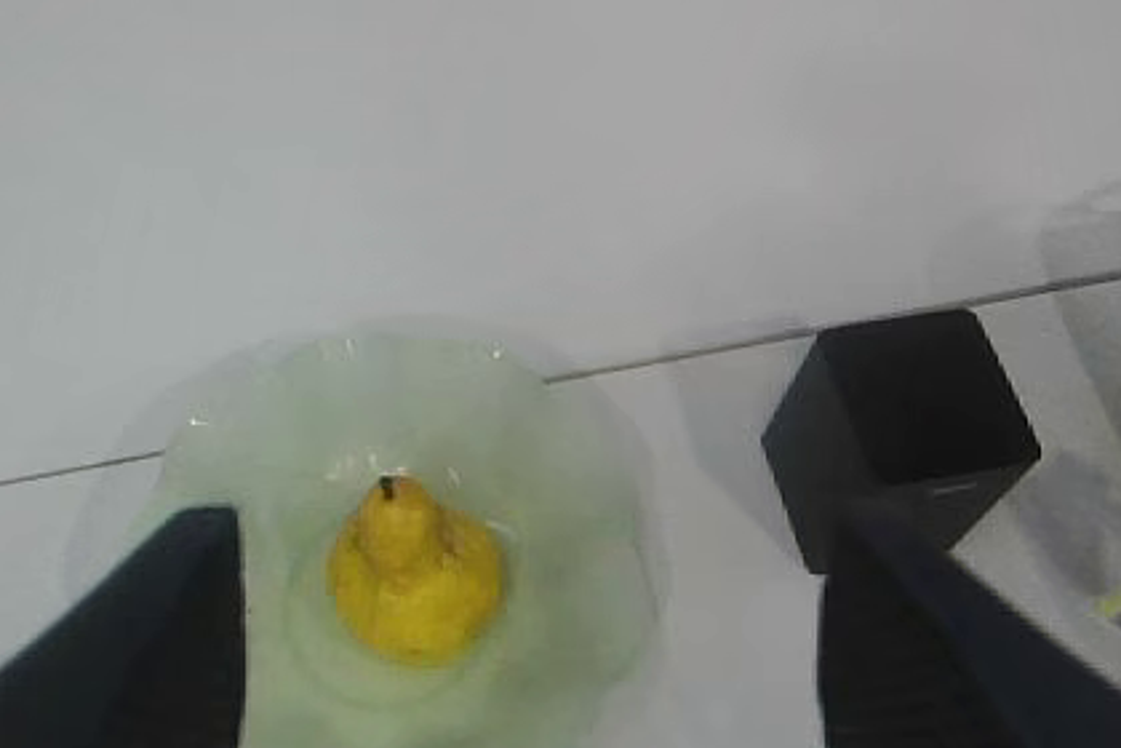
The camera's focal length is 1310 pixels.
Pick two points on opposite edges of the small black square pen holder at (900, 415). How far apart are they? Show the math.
Real size ≈ 11.9 cm
Opposite edges: (775, 479), (1013, 393)
Size in the image = √((1013 − 775)² + (479 − 393)²) = 253 px
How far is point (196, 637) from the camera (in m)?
0.102
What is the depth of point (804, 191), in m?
0.736
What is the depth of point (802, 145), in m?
0.754
